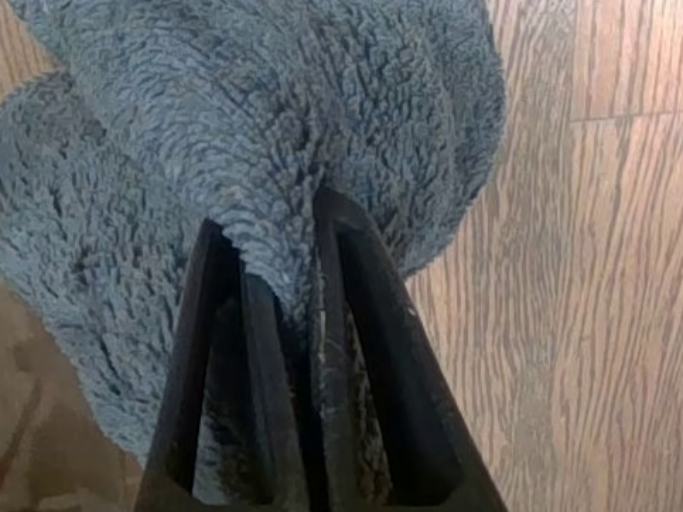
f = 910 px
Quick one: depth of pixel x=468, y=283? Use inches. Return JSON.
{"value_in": 20.2}
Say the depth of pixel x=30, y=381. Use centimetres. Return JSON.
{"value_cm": 50.2}
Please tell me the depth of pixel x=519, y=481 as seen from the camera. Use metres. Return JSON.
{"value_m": 0.578}
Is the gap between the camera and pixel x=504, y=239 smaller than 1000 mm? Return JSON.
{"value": true}
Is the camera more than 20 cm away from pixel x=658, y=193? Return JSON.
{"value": true}
